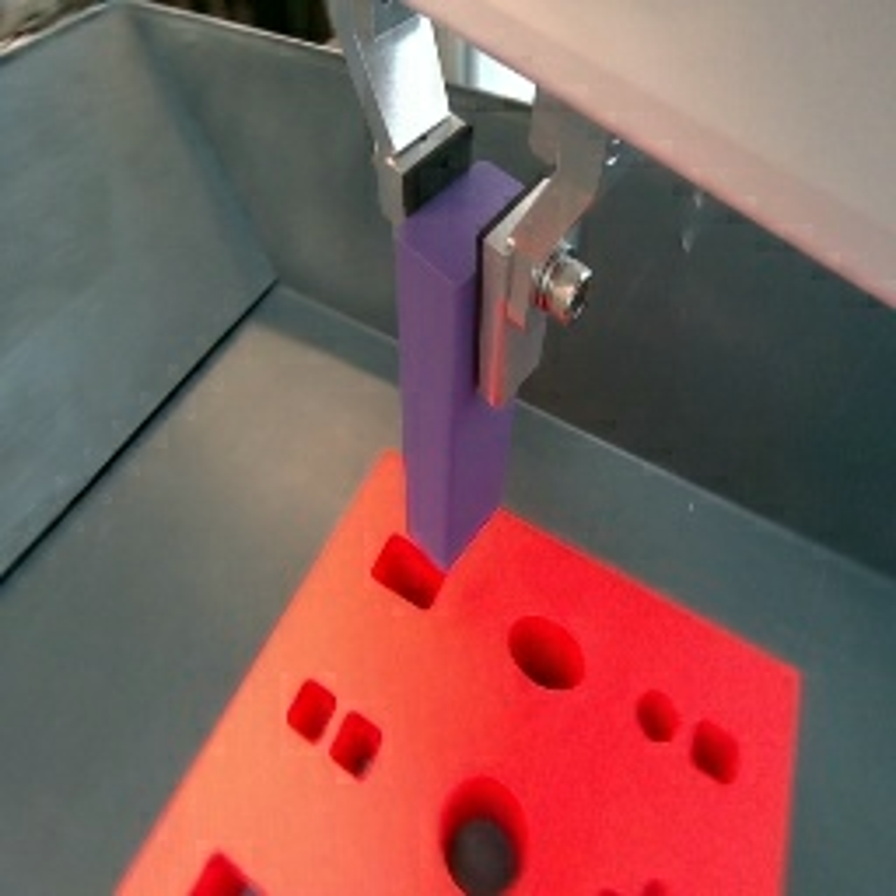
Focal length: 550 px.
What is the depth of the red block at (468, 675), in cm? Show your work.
True size ~ 25.6 cm
Endpoints: (250, 675), (796, 675)
Size in the image = 796 - 250 = 546 px
Distance = focal length * true size / size in the image = 550 * 25.6 / 546 = 25.8 cm
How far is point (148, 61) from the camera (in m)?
0.435
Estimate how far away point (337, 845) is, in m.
0.222
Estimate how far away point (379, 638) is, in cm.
26.6
